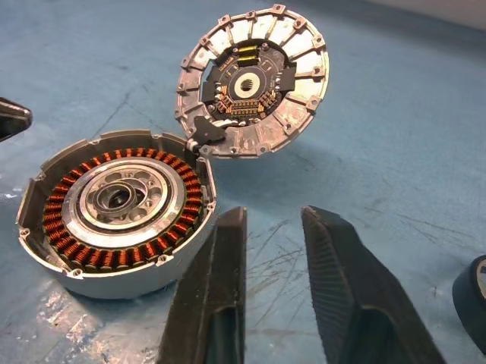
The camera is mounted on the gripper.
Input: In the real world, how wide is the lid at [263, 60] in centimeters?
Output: The breadth of the lid at [263, 60] is about 9.3 cm.
